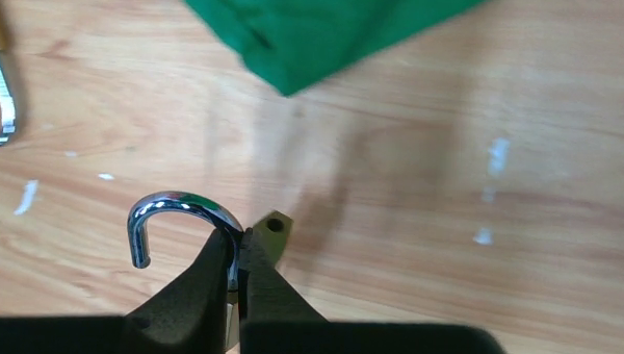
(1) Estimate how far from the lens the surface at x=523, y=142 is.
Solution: roughly 17.1 cm
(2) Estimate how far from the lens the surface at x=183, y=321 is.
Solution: roughly 7.3 cm
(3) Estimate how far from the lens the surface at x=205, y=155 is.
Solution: roughly 21.2 cm
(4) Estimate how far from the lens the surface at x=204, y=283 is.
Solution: roughly 9.3 cm
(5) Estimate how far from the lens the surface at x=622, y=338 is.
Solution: roughly 18.1 cm
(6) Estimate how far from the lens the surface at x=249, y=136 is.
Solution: roughly 20.2 cm
